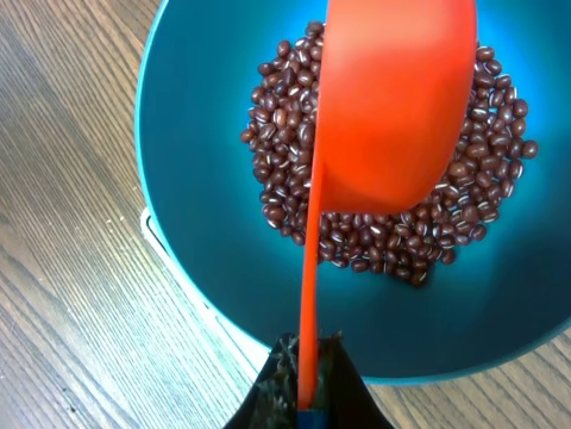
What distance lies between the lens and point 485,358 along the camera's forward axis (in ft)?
0.347

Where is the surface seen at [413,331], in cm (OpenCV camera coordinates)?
(4.6, 4.2, 13.5)

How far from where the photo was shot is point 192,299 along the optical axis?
0.835 ft

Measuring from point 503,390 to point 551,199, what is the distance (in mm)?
117

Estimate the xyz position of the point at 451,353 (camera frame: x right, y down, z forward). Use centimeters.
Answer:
(5.2, 4.3, 11.6)

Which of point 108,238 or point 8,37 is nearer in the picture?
point 108,238

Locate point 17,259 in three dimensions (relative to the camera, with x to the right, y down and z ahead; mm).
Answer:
(-199, 33, 304)

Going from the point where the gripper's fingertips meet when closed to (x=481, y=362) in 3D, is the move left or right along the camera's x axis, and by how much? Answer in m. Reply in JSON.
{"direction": "right", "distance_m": 0.048}

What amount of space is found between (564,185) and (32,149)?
332 mm

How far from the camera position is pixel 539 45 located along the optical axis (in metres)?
0.136

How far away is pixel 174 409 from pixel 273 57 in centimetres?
22.7

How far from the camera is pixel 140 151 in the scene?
0.465ft

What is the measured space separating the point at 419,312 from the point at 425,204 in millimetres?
45

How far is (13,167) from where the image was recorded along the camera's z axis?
0.995ft

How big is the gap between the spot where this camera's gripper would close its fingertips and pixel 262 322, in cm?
4.3

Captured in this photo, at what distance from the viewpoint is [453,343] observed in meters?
0.121

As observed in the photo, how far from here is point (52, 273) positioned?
293 millimetres

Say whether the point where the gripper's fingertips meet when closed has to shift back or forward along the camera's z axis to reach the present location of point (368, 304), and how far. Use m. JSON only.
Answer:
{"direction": "forward", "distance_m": 0.061}

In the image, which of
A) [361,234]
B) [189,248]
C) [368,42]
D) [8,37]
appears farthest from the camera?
[8,37]

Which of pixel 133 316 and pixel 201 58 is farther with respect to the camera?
pixel 133 316

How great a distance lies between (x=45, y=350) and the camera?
0.972 feet

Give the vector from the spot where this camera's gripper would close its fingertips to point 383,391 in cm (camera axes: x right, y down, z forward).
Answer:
(4.8, 6.6, 12.1)

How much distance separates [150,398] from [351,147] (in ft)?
0.816

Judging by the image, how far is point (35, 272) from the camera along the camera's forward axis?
0.298 meters

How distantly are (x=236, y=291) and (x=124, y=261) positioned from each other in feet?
0.518

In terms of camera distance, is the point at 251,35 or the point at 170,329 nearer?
the point at 251,35

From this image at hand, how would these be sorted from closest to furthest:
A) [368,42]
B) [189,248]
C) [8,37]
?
1. [368,42]
2. [189,248]
3. [8,37]
